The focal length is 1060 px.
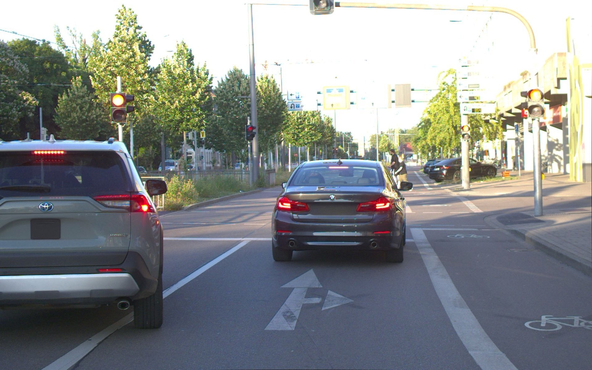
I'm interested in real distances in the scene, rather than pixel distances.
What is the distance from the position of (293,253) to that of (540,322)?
5951 mm

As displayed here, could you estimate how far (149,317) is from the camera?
349 inches

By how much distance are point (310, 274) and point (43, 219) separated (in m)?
5.80

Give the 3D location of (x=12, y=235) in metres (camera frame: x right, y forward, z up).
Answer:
(-2.15, 8.08, -0.41)

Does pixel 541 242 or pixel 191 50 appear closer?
pixel 541 242

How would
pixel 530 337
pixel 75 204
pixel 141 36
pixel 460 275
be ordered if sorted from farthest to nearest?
pixel 141 36, pixel 460 275, pixel 530 337, pixel 75 204

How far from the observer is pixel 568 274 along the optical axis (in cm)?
1345

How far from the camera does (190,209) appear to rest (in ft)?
94.2

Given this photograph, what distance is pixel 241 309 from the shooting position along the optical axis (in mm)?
10411

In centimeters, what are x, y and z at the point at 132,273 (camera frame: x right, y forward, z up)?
(-124, 807, -70)

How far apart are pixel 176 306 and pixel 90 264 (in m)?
2.50

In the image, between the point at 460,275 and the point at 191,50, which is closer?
the point at 460,275

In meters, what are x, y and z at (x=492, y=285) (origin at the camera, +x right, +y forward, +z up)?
(2.30, 12.25, -1.20)

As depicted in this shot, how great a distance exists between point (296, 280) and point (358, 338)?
391 centimetres

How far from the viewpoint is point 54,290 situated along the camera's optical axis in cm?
808

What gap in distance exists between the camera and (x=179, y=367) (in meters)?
7.52

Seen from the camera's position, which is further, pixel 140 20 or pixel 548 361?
pixel 140 20

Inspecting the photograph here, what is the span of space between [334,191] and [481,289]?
9.74 ft

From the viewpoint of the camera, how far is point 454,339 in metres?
8.74

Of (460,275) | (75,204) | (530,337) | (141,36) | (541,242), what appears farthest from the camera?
(141,36)

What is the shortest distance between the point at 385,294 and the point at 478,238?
8.00 meters

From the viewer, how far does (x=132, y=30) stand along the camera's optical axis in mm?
35836

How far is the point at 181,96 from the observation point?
1751 inches
